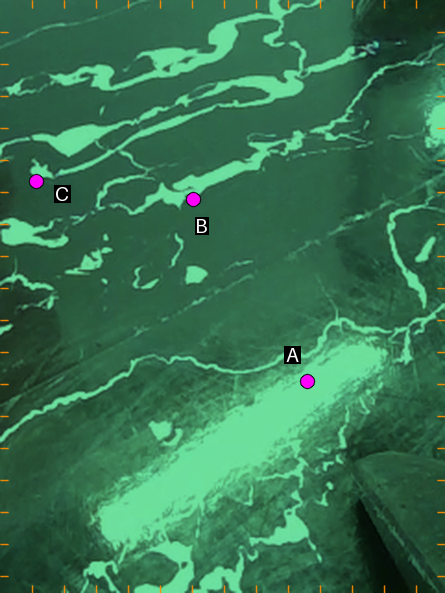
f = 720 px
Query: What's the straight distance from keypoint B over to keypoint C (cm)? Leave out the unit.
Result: 5.2
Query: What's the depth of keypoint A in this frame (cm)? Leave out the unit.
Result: 17.2
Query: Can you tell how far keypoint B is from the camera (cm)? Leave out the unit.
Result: 22.0
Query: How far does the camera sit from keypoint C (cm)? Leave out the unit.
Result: 23.2
